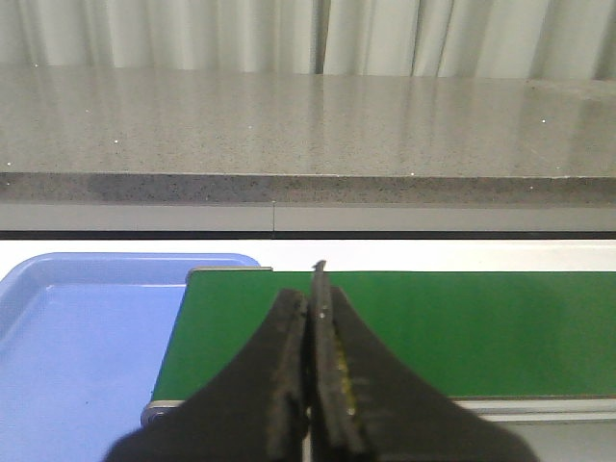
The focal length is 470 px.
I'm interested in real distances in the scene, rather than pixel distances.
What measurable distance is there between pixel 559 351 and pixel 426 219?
28.5 centimetres

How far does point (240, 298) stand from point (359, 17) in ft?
2.886

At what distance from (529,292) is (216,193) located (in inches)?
14.55

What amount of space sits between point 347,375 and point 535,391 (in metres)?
0.309

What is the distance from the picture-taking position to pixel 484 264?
0.587m

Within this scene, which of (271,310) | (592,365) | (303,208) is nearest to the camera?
(271,310)

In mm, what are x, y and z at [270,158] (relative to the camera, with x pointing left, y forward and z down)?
(51, 631, -69)

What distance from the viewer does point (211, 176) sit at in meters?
0.582

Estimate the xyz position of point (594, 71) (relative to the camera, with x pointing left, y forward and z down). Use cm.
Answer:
(-69.1, 115.2, -33.4)

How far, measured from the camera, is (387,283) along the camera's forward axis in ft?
1.417

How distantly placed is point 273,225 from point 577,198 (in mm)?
393

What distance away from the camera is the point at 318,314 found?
0.100 meters

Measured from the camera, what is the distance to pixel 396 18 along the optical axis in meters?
1.073

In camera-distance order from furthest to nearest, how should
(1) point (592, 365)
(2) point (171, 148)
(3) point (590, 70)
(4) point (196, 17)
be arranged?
(3) point (590, 70), (4) point (196, 17), (2) point (171, 148), (1) point (592, 365)

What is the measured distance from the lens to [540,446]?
354mm

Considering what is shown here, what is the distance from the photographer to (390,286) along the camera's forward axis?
1.402ft

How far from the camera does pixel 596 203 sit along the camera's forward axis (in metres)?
0.625

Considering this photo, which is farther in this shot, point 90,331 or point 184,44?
point 184,44

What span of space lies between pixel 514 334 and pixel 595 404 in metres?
0.069

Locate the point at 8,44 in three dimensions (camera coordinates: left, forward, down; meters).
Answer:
(0.688, 1.088, -0.377)

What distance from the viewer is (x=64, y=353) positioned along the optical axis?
1.426ft

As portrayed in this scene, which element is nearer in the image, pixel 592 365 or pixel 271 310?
pixel 271 310

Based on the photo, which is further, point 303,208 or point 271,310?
point 303,208
